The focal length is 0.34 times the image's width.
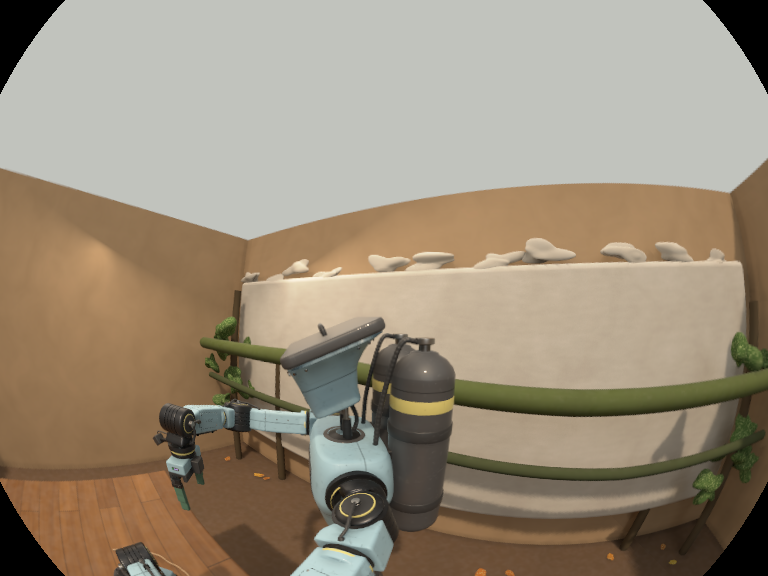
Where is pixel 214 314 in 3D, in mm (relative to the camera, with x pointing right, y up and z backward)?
(-1690, -264, -2196)

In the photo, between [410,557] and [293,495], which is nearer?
[410,557]

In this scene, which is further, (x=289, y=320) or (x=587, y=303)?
(x=289, y=320)

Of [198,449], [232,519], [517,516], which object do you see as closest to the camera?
[198,449]

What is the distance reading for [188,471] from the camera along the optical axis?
1.154ft

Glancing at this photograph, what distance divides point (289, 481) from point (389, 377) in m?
2.121

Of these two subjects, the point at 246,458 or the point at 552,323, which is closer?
the point at 552,323

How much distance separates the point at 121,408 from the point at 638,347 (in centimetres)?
354.2

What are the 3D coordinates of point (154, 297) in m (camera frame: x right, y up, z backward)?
(-2.003, -0.083, -1.636)

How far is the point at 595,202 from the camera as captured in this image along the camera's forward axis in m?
1.072

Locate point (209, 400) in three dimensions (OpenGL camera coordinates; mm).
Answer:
(-1757, -1133, -2027)

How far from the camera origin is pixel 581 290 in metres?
0.990

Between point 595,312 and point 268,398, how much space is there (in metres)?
1.938

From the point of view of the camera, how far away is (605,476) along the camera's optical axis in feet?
1.771

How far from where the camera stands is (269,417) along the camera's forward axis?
2.226 ft

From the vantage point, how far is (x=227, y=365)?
2.278 m

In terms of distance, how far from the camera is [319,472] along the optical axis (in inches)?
16.26

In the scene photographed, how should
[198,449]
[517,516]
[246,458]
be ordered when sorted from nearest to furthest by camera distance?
[198,449], [517,516], [246,458]

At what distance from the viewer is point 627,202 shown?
37.92 inches

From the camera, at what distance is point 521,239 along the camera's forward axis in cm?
128.3

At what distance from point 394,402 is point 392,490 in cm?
20.8

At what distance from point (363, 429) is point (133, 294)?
7.372 ft

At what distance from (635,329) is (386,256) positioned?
1531 mm
